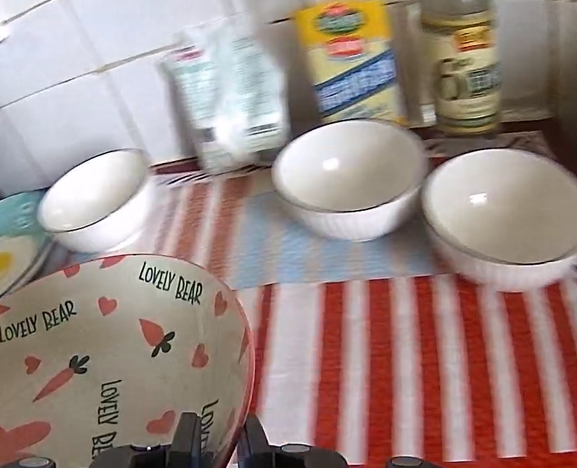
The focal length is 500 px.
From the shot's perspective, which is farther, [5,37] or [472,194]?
[5,37]

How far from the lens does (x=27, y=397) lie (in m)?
0.198

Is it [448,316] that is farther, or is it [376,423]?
[448,316]

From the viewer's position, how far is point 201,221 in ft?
1.547

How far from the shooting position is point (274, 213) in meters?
0.454

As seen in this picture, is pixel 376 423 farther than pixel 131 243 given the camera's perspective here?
No

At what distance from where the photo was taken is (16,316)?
22.2 centimetres

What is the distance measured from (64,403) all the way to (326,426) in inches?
6.59

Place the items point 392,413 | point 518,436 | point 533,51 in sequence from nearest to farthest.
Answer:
point 518,436 → point 392,413 → point 533,51

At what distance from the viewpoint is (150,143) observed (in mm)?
557

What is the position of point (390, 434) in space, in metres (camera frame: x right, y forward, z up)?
(0.065, 0.286, -0.118)

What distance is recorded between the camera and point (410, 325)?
0.340m

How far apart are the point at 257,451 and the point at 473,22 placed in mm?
374

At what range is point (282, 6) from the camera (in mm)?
436

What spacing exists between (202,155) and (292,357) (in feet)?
0.802

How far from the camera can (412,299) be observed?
1.164 feet

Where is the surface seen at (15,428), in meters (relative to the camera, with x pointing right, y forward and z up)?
(-0.118, 0.186, -0.083)

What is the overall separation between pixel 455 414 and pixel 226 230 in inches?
10.09

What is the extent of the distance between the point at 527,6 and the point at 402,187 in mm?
229

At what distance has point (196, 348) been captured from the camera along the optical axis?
18.6cm

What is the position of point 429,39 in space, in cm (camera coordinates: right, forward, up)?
(11.9, 38.9, 16.2)

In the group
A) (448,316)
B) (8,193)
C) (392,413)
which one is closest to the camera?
(392,413)

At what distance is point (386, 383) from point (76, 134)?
1.457ft
